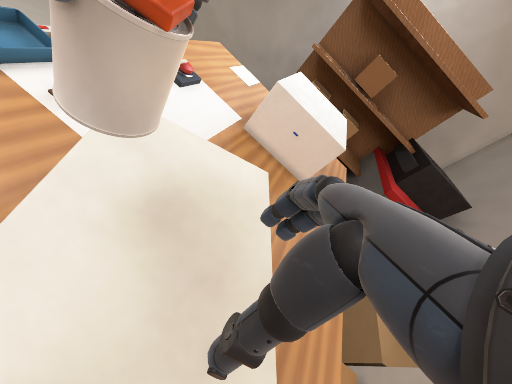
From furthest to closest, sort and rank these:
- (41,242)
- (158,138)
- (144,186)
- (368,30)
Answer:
(368,30) > (158,138) > (144,186) > (41,242)

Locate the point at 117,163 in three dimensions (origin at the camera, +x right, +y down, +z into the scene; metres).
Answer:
(-0.167, -0.034, 0.243)

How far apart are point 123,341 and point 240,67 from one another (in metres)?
1.297

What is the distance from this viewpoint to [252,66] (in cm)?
249.4

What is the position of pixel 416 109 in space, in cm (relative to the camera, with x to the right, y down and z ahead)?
(146.2, -75.2, 183.5)

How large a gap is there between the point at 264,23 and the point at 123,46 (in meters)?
2.768

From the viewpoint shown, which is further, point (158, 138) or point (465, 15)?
point (465, 15)

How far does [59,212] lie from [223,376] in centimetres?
20.1

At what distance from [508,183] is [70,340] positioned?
8.962 feet

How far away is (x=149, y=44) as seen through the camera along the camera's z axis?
0.109 meters

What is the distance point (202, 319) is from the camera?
208 mm

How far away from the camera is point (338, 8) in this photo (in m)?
1.949

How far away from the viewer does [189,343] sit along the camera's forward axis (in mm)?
191

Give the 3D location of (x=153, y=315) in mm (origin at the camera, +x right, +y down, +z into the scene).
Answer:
(-95, 114, 187)

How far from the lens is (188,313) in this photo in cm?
20.4

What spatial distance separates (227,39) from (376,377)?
323.0 centimetres

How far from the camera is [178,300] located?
0.672 ft

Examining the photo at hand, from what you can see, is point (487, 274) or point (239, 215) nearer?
point (487, 274)

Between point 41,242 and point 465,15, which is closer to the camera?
point 41,242

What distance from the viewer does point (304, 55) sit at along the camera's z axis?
7.368 feet

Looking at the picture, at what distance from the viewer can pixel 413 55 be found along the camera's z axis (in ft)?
5.428

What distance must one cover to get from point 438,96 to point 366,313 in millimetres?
1873

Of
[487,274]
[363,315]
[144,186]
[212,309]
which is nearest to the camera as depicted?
[487,274]
